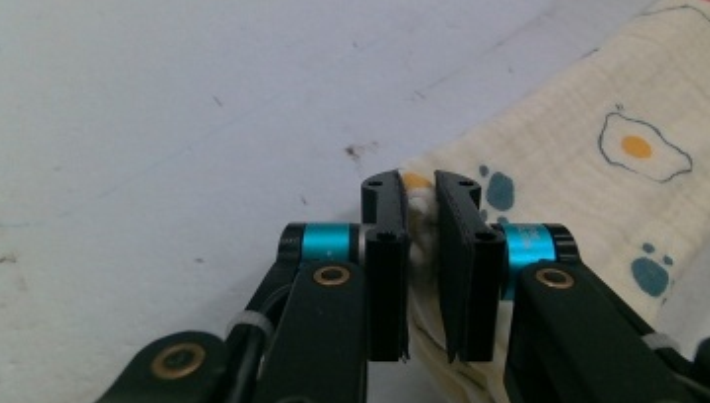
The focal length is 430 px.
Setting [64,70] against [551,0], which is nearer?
[64,70]

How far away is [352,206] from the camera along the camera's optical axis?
0.152 metres

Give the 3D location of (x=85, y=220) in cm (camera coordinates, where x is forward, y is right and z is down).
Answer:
(14.4, -8.8, 0.6)

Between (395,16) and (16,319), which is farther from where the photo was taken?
(395,16)

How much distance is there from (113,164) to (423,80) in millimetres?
125

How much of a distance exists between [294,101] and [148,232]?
7.3 cm

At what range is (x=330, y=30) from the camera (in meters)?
0.195

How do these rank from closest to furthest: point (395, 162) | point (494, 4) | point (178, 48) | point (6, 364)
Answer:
point (6, 364), point (395, 162), point (178, 48), point (494, 4)

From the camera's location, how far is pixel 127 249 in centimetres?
14.0

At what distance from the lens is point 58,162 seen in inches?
6.07

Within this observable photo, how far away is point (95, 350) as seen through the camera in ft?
0.411

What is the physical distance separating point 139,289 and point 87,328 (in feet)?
0.054

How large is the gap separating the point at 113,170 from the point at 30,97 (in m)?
0.051

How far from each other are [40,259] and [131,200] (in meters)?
0.031

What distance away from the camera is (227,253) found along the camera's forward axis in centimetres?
14.1

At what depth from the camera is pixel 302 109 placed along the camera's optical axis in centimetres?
17.2

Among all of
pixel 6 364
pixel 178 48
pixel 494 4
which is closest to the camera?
pixel 6 364

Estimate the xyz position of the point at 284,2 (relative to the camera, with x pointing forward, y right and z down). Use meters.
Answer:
(0.203, -0.033, -0.095)

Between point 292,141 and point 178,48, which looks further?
point 178,48

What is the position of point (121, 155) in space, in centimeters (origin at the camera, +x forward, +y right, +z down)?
(15.7, -8.4, -1.7)

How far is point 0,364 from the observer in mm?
123

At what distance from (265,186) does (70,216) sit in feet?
0.208

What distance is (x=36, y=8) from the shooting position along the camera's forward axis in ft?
0.628
